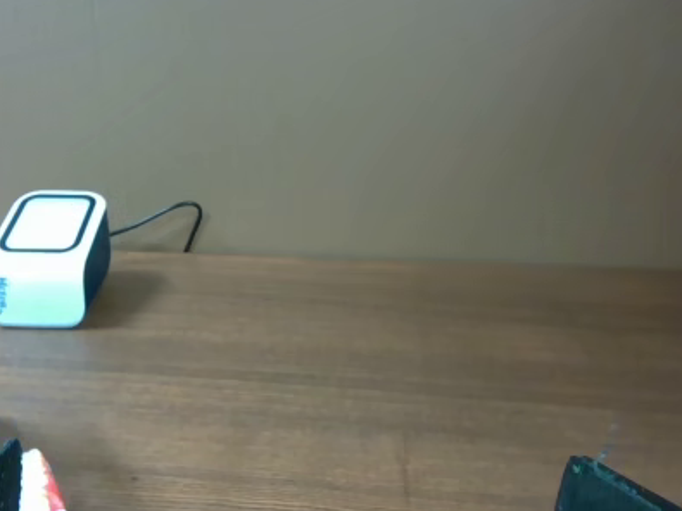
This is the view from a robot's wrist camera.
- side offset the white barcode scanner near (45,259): 8.2 inches left
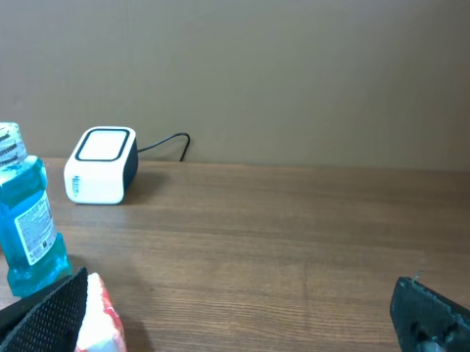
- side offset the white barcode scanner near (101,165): 8.2 inches left
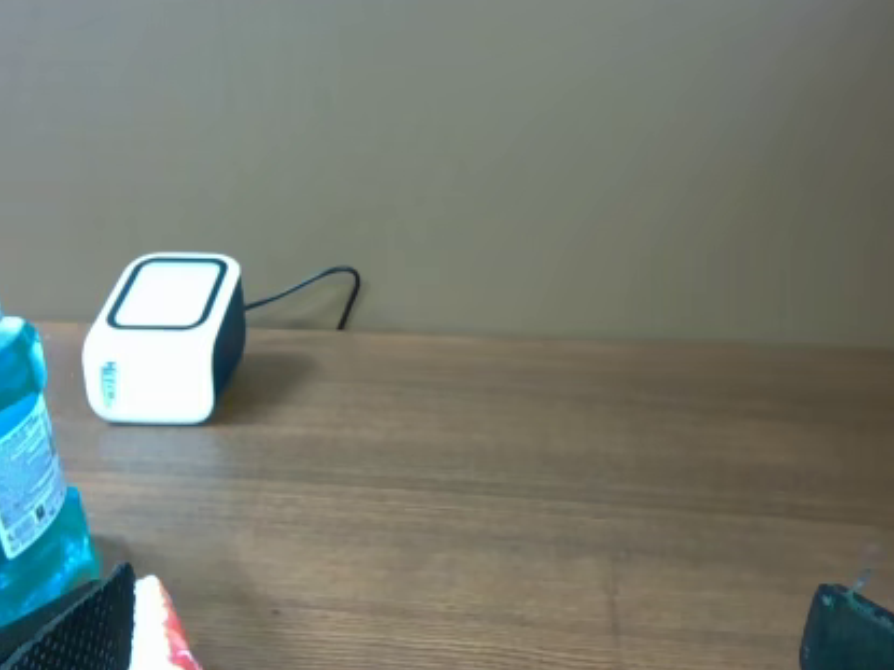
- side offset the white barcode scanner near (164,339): 8.2 inches left
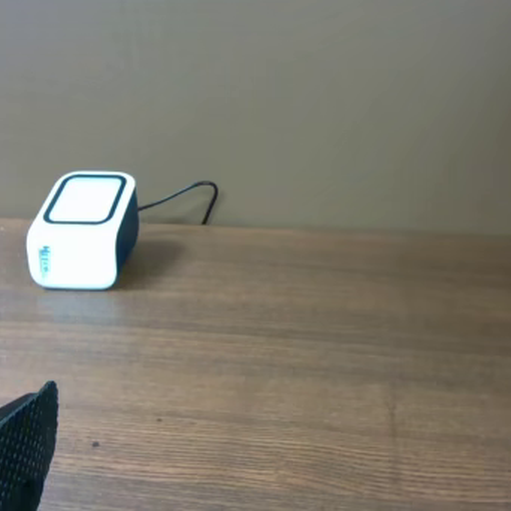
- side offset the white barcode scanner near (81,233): 8.0 inches left
